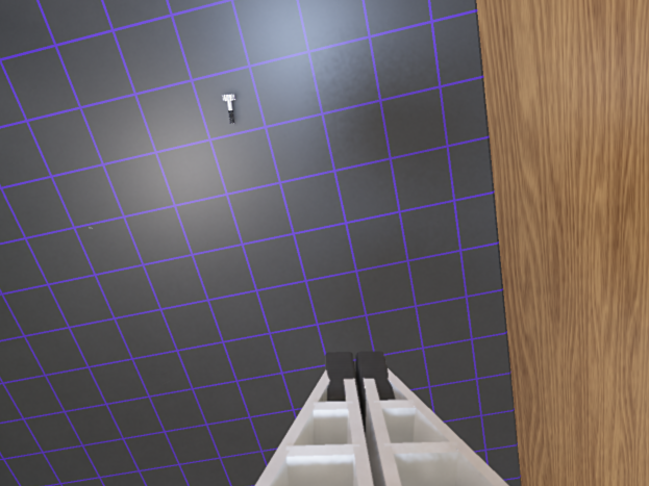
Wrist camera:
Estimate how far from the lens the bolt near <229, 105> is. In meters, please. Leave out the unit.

0.330

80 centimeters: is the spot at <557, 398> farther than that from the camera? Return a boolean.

True

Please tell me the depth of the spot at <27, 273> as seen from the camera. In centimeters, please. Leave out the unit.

38.8

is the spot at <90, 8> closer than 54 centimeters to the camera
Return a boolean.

True

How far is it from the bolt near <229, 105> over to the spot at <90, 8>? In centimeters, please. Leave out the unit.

11.2

